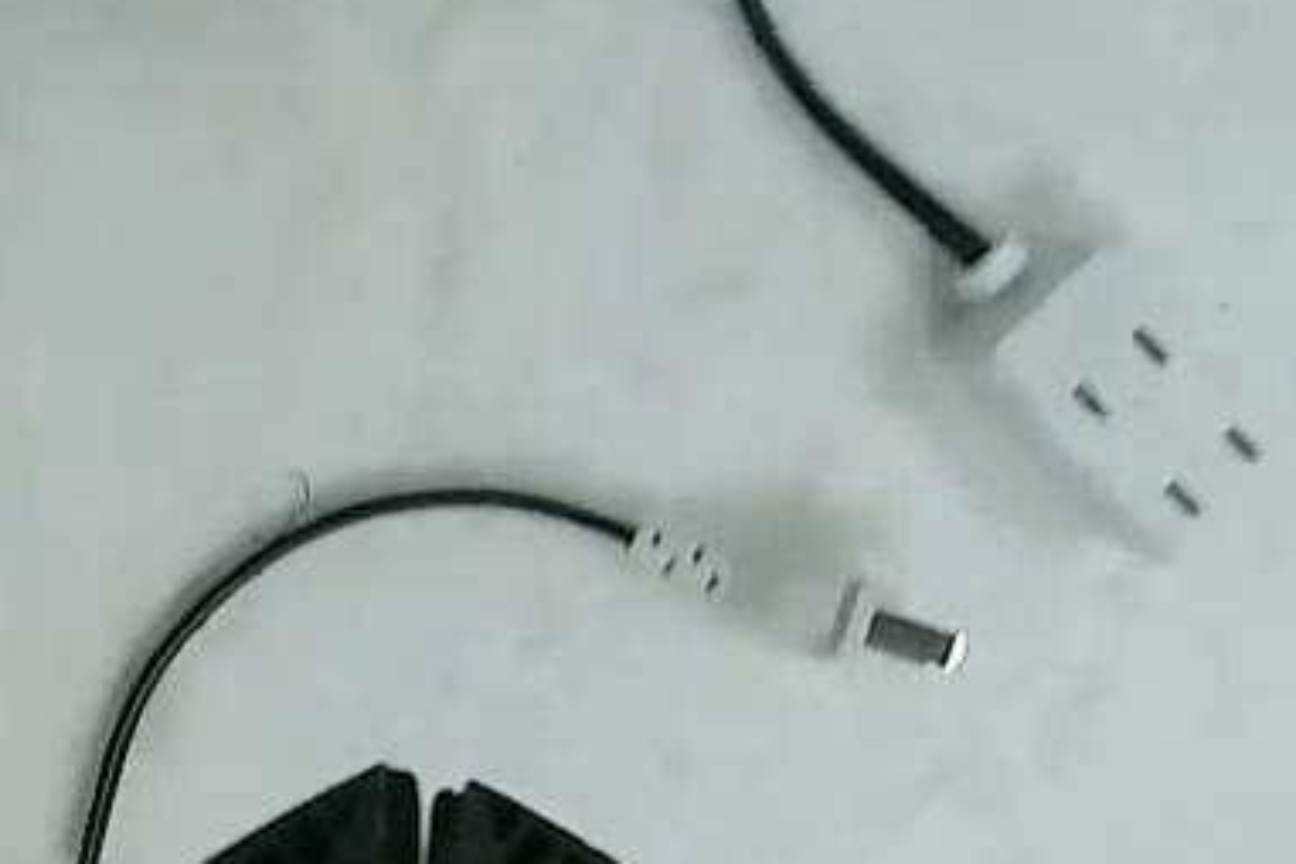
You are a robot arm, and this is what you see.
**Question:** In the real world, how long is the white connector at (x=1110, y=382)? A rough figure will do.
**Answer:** 5 centimetres

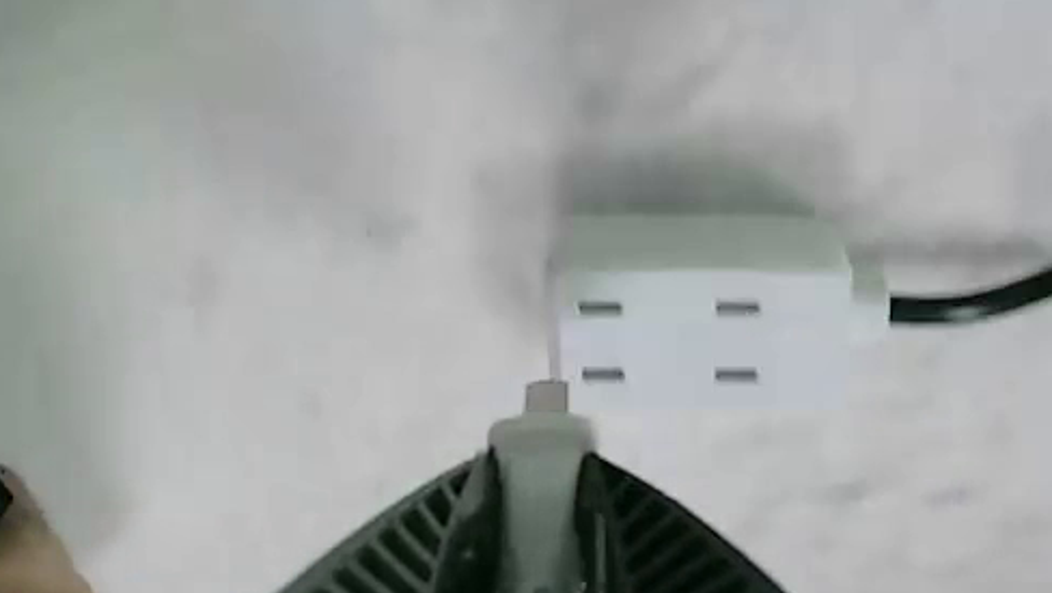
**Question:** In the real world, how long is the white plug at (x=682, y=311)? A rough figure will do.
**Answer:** 6 centimetres

